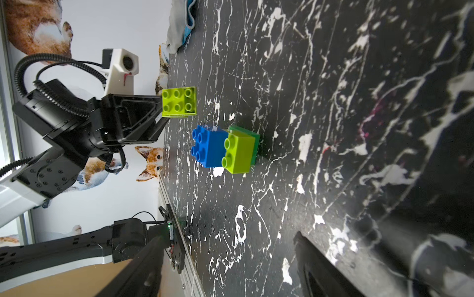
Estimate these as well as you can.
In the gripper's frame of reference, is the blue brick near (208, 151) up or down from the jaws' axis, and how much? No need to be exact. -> up 2 centimetres
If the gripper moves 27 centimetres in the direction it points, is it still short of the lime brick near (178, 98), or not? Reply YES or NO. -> NO
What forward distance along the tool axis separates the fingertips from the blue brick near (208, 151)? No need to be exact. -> 7 centimetres
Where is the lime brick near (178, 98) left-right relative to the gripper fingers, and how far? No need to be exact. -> left 7 centimetres
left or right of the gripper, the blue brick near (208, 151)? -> left
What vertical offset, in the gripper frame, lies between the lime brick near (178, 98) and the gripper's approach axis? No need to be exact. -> up 5 centimetres
